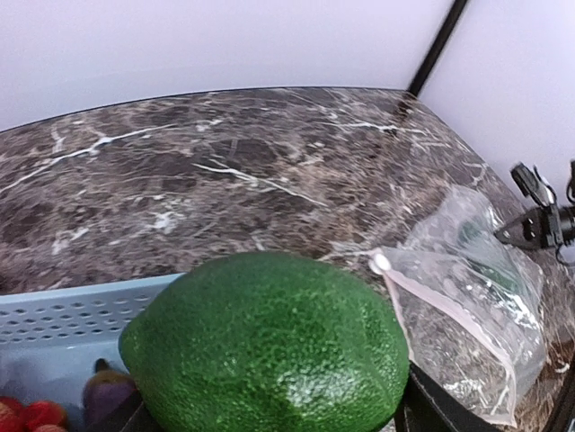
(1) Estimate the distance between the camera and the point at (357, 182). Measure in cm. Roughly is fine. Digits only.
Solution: 43
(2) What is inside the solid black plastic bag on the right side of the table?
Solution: The plastic bag on the right is clear, not black.
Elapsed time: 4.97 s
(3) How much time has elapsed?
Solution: 4.97 s
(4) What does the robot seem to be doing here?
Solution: It seems to be moving produce-like items between the basket and the plastic bag.
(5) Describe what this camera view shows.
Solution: A large, shiny green object shaped like a fruit or vegetable fills the lower middle of the view, in front of a brown marbled surface with white veins. To the left is a light blue basket with red and dark purple items in it, and to the right is a clear plastic bag. A dark mechanical gripper reaches in from the right edge, and the background is white.
